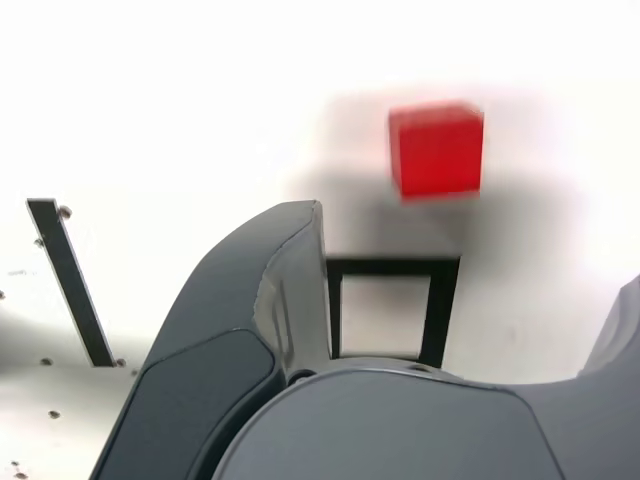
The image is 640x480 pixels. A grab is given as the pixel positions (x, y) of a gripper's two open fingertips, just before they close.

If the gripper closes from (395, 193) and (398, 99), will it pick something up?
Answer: Yes

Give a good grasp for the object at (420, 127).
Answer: [[372, 151], [486, 140]]

